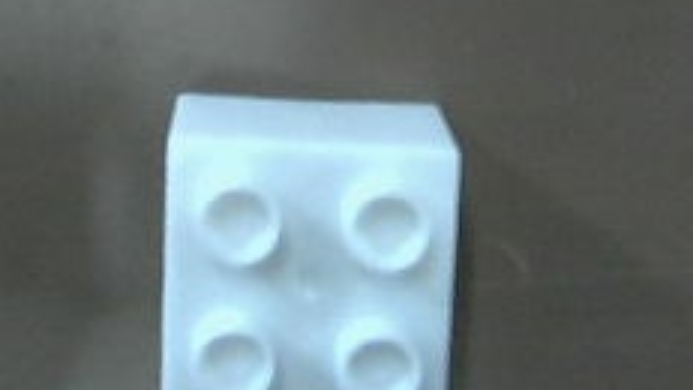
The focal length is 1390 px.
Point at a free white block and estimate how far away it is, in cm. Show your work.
Location: (307, 208)
Edges: (166, 253), (453, 266)
Size in the image = √((453 − 166)² + (266 − 253)²) = 287 px
Actual size ≈ 3.2 cm
Distance = focal length × actual size ÷ size in the image = 1390 × 3.2 ÷ 287 = 15.5 cm
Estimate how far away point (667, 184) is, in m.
0.172
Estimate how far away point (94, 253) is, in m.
0.175
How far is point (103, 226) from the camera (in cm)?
17.5
